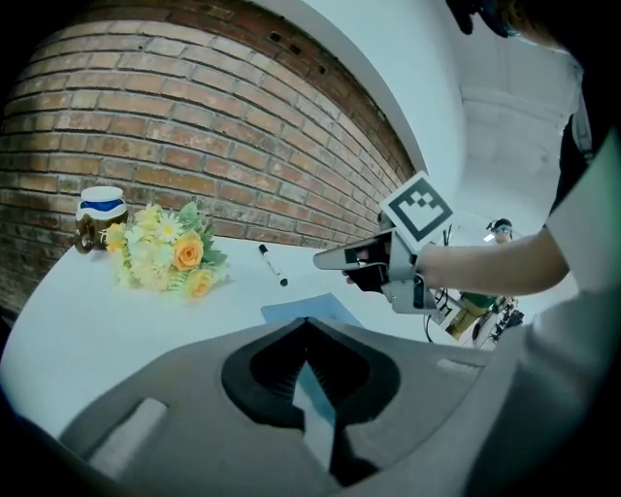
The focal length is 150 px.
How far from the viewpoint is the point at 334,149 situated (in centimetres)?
51.4

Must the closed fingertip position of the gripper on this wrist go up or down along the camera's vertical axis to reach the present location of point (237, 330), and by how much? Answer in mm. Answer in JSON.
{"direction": "down", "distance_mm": 49}

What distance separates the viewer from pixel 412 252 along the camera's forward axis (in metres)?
0.134

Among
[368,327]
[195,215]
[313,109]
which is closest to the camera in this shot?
[195,215]

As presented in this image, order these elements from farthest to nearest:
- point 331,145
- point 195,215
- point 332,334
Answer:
1. point 331,145
2. point 195,215
3. point 332,334

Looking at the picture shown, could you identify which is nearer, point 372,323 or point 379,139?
point 372,323

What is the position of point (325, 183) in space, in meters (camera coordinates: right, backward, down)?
(0.074, -0.572, -0.255)

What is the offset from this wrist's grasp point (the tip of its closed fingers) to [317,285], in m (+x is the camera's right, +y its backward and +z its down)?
(0.015, -0.213, 0.036)

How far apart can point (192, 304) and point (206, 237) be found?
0.337 feet

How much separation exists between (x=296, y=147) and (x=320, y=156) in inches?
4.22

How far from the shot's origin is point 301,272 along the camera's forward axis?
350mm

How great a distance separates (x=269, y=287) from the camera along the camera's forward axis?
0.252 metres

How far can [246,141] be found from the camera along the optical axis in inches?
13.94

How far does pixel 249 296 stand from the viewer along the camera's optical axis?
8.41 inches

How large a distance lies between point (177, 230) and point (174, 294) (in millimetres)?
85

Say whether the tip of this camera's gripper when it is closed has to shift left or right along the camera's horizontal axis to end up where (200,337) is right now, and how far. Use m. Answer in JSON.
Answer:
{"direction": "left", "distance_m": 0.124}

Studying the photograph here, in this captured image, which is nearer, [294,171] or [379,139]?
[294,171]

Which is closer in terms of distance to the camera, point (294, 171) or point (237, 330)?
point (237, 330)

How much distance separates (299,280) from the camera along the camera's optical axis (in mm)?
315

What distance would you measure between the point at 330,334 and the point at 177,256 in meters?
0.168

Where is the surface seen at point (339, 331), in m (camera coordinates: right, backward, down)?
(0.019, -0.081, 0.052)

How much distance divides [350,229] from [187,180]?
2.483 ft

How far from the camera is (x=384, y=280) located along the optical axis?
18.7 cm

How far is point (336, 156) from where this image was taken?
536 millimetres

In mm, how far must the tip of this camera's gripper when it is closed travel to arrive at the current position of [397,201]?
138

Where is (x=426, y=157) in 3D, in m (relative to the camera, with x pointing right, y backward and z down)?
(0.744, -0.686, -0.553)

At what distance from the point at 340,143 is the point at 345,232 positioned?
446 mm
